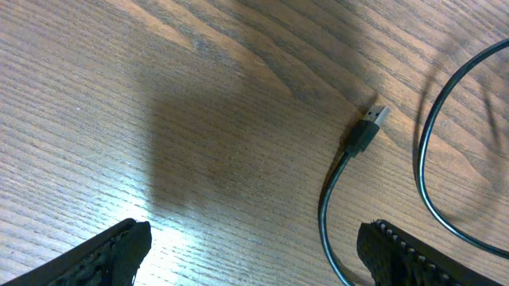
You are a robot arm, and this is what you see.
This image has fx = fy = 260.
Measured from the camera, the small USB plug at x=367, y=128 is 0.15 m away.
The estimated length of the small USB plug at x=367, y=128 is 0.04 m.
